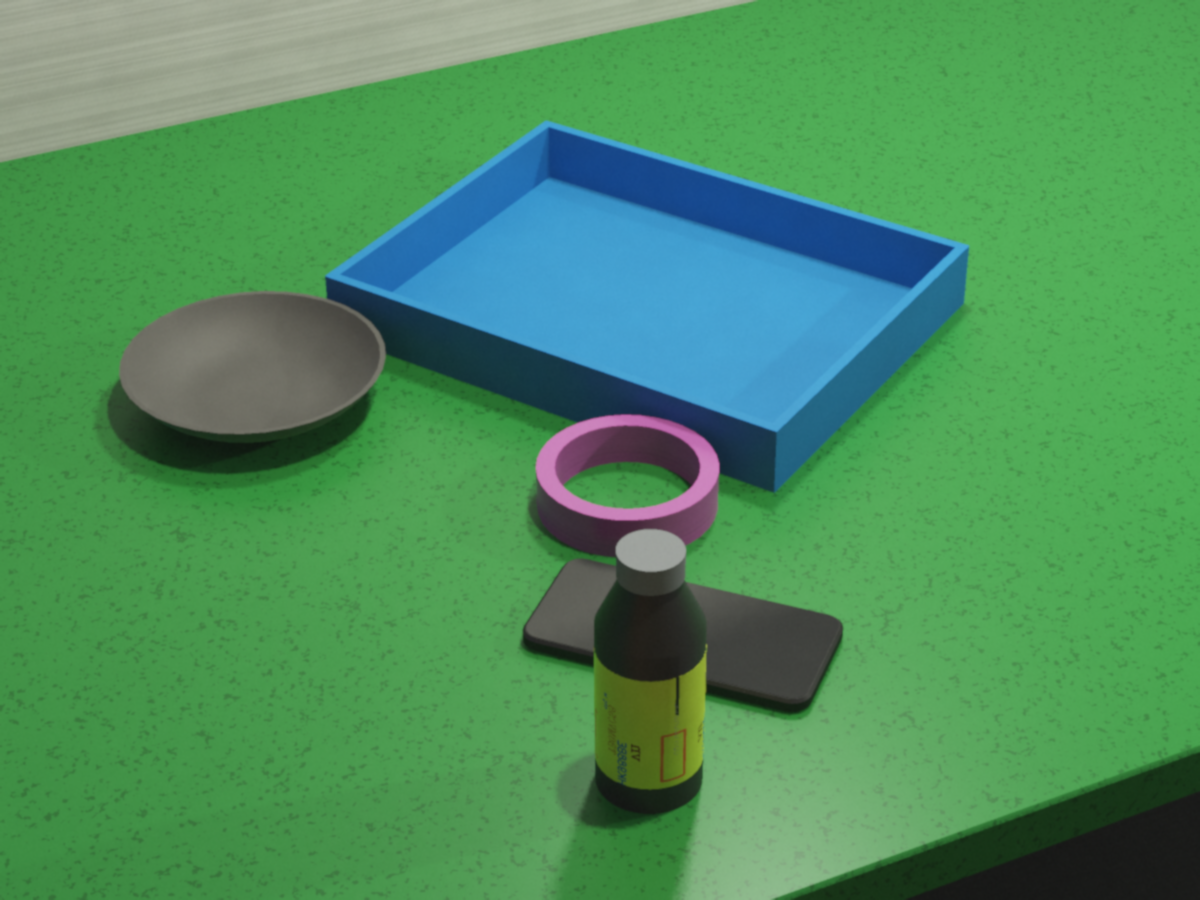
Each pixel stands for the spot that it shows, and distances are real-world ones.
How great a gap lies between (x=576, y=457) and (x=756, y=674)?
0.647ft

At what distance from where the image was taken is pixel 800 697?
3.873 ft

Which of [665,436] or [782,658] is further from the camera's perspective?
[665,436]

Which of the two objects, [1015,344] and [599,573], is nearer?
[599,573]

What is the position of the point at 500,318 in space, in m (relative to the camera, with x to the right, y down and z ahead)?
(-0.058, -0.077, 1.470)

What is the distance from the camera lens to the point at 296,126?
1.68 m

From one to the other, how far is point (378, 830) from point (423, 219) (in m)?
0.49

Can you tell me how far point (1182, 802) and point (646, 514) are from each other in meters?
1.15

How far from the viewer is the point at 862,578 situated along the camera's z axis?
1269 millimetres

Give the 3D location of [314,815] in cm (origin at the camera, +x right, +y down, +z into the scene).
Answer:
(-12.8, 16.4, 112.8)

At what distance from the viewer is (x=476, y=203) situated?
1.54 metres

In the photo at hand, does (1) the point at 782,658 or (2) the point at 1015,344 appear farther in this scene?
(2) the point at 1015,344

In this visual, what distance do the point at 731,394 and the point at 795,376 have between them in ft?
0.14

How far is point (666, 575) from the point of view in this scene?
41.91 inches

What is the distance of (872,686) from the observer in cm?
119.9

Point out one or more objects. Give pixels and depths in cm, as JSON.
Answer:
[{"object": "bowl", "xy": [252, 365], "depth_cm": 142.7}]

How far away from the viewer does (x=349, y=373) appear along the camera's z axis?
4.622ft

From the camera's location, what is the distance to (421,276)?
151.0 cm
